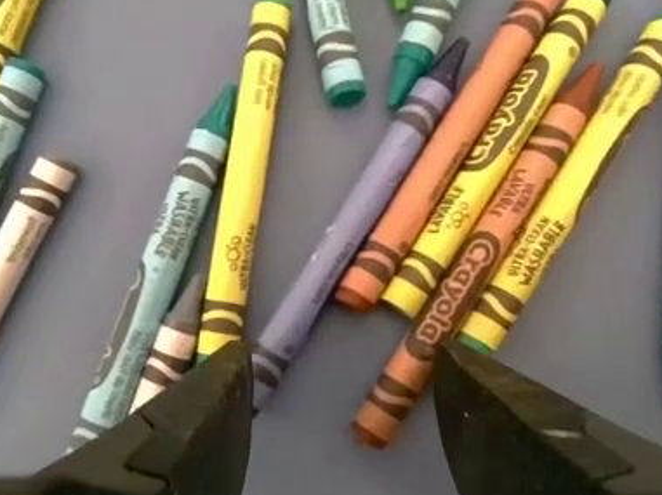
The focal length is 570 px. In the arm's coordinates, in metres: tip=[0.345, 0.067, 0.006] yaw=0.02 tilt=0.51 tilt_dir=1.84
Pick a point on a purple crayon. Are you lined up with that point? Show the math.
Purple crayon: at (350, 226)
Spot straight below the gripper: (350, 368)
Error right in the image ≈ 0.001 m
Error up in the image ≈ 0.029 m
Image right, in the arm's axes = (cos(yaw), sin(yaw)) = (cos(0.02), sin(0.02)) = (1.000, 0.020)
Image up, in the arm's axes = (-sin(yaw), cos(yaw)) = (-0.020, 1.000)
Move = error right * image right + error up * image up = 0.001 * (1.000, 0.020) + 0.029 * (-0.020, 1.000) = (0.000, 0.029) m
New position = tip + move = (0.345, 0.067) + (0.000, 0.029) = (0.345, 0.096) m
Length of the move = sqrt(0.000^2 + 0.029^2) = 0.029 m
Lined up (within 0.02 m)? 0.029 >= 0.02, so no
